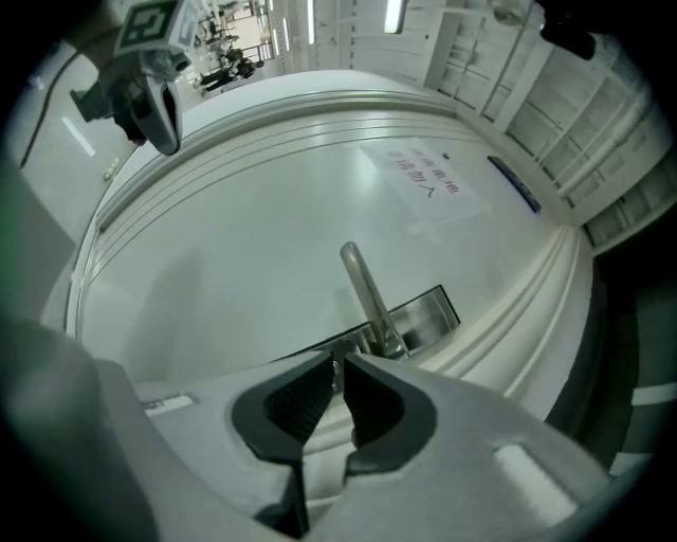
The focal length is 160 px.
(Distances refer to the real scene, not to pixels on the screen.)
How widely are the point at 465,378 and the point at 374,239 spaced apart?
9.31 inches

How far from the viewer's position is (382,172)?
1.054ft

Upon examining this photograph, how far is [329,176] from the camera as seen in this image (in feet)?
1.024

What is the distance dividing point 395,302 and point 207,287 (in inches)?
11.81

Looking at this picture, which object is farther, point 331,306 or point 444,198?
point 444,198

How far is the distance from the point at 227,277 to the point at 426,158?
1.796ft

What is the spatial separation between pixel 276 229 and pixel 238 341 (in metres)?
0.188

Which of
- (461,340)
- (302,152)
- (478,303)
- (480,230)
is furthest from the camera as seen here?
(302,152)

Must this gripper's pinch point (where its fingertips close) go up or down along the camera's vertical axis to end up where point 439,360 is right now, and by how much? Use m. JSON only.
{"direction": "down", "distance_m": 0.065}

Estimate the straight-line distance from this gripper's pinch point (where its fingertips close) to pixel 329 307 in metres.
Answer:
0.108

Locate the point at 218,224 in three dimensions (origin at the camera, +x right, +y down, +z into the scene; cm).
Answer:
(-24.4, -8.9, 26.7)

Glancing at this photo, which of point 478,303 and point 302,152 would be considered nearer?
point 478,303

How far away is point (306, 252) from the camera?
0.804ft

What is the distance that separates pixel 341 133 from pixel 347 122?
0.352 feet

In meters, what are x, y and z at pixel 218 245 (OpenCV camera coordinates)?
(-0.224, -0.045, 0.250)

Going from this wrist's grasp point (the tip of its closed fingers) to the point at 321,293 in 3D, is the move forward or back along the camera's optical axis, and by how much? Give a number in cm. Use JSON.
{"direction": "forward", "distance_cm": 11.5}

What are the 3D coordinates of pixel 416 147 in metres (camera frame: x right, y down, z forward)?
(0.224, -0.360, 0.377)

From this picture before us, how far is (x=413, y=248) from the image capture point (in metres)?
0.251

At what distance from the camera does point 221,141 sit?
407 mm

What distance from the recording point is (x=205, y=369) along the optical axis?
6.80 inches

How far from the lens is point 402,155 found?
354 mm

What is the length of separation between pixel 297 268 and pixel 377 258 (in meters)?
0.122

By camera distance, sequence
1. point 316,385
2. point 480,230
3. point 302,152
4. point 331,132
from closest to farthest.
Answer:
point 316,385 < point 480,230 < point 302,152 < point 331,132

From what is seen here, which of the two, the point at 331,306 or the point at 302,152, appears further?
the point at 302,152

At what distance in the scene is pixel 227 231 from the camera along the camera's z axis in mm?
261

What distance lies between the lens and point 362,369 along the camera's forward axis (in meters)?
0.079

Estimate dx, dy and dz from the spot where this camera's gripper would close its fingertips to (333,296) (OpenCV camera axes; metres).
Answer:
(-0.002, -0.015, 0.114)
